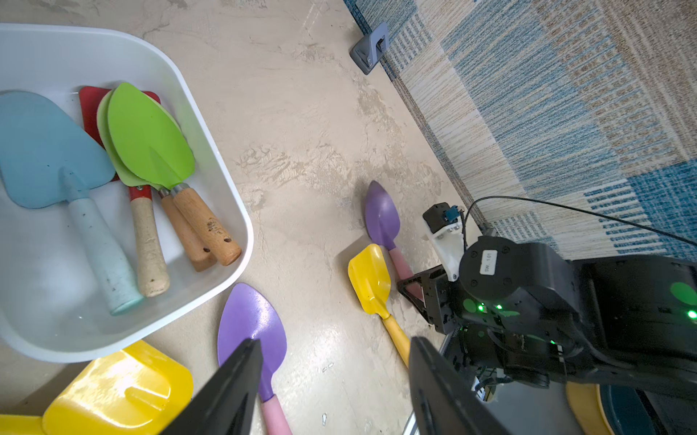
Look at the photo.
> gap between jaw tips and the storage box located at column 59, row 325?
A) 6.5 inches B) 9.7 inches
B)
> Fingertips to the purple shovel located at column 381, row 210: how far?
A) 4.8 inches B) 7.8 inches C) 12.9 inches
C)
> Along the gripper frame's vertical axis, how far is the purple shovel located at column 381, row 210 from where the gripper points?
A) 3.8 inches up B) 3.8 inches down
B)
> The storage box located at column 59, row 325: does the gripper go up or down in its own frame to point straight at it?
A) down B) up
A)
